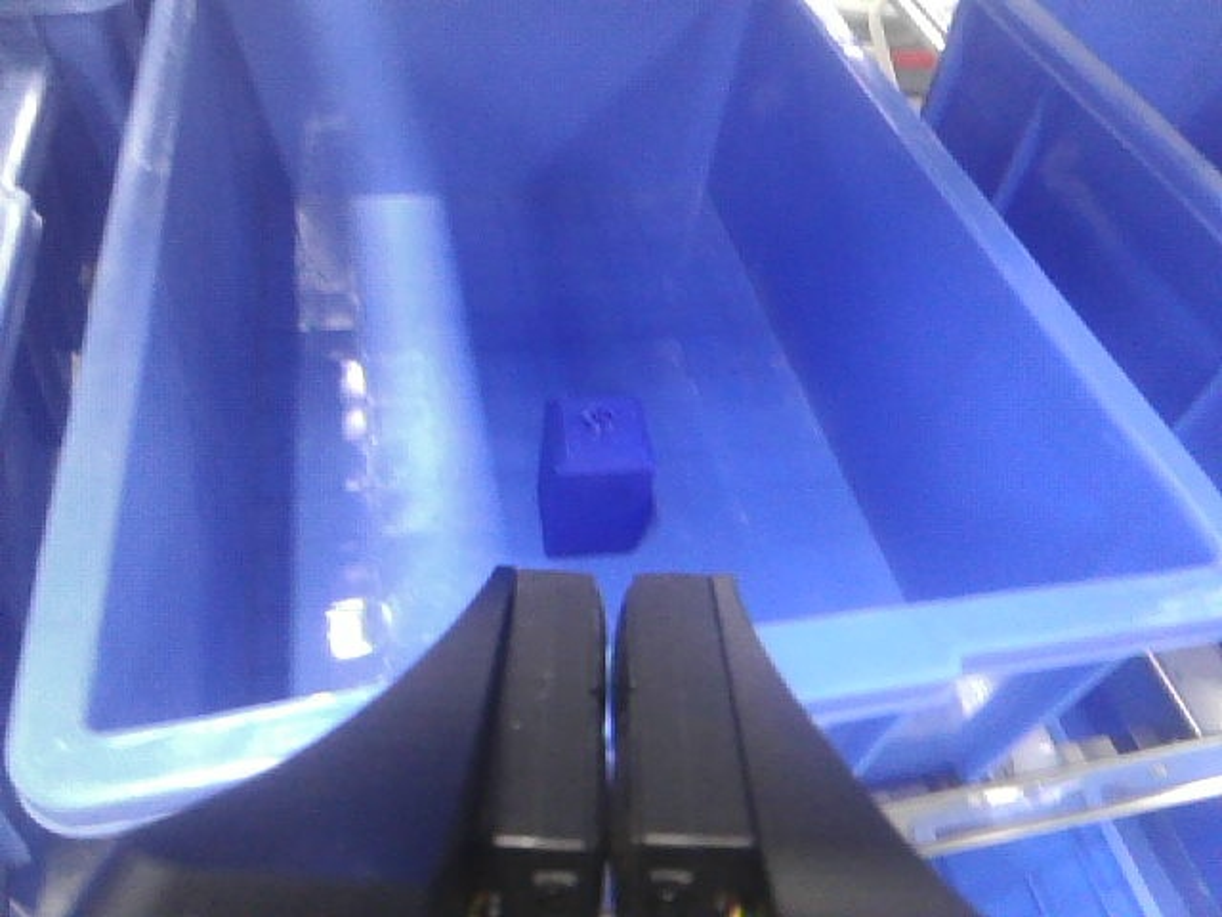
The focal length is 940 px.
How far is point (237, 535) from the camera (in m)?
0.407
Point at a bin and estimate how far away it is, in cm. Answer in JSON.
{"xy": [409, 224], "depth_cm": 61.8}
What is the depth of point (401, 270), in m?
0.587
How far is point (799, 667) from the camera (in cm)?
24.8
